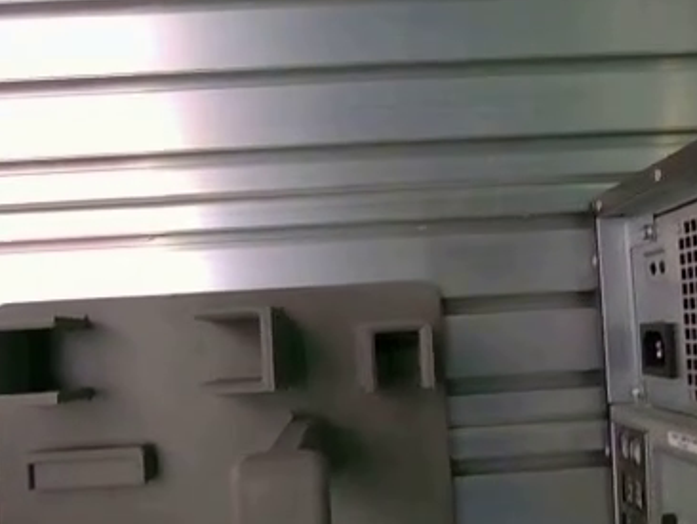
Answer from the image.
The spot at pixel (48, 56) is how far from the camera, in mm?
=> 386
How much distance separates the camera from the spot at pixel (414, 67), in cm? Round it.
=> 38
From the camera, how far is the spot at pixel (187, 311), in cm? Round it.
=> 36
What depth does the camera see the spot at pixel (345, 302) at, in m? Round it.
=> 0.37
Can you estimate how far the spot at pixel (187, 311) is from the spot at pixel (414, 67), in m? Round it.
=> 0.16
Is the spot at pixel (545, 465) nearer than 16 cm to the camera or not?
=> No.
